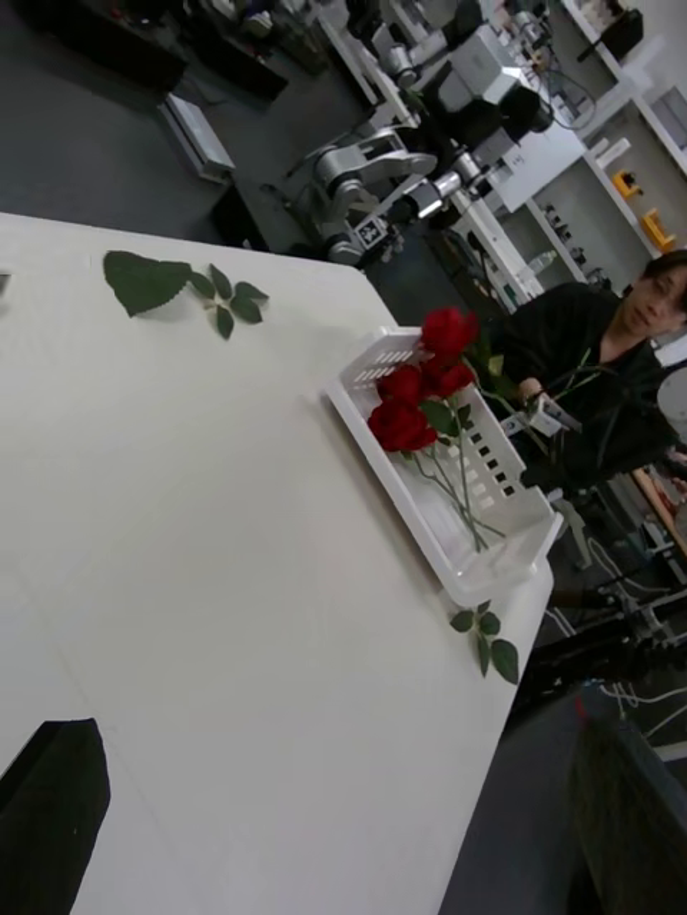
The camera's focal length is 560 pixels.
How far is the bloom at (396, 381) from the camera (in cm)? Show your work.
Physical span ≈ 6.4 cm
Edges: (381, 379), (421, 386)
Apparent span = √((421 - 381)² + (386 - 379)²) = 41 px
Depth = focal length × physical span / apparent span = 560 × 6.4 / 41 = 87.4 cm
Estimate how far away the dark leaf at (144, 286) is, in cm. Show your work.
Physical span ≈ 6.9 cm
Edges: (107, 279), (177, 293)
Apparent span = √((177 - 107)² + (293 - 279)²) = 71 px
Depth = focal length × physical span / apparent span = 560 × 6.9 / 71 = 54.4 cm
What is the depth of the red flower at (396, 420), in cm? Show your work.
Physical span ≈ 8.0 cm
Edges: (383, 401), (415, 449)
Apparent span = √((415 - 383)² + (449 - 401)²) = 58 px
Depth = focal length × physical span / apparent span = 560 × 8.0 / 58 = 77.2 cm
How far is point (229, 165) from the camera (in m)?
2.527
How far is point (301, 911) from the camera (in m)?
0.382
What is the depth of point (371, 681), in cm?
54.8
